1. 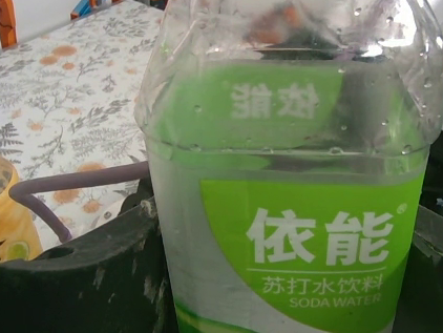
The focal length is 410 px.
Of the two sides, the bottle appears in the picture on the right.
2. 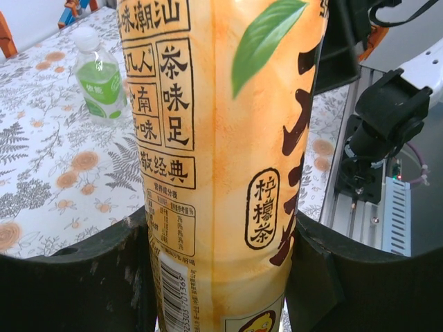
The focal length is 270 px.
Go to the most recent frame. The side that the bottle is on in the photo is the left.
